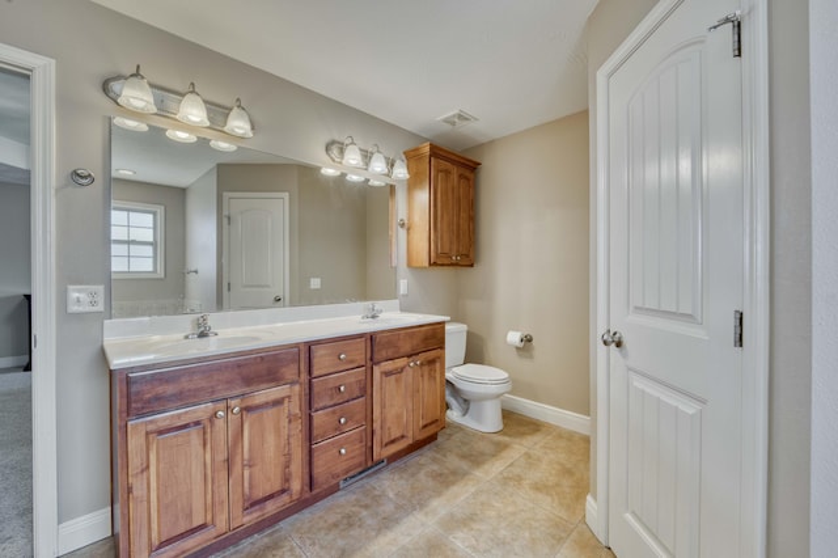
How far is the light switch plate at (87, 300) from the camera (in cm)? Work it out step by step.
Edges: (66, 299), (104, 299)
Actual size: about 17.0 cm
Size in pixels = 104 - 66 = 38 px
Focal length: about 340 px
Distance from the camera = focal length * actual size / size in pixels = 340 * 17.0 / 38 = 152.1 cm
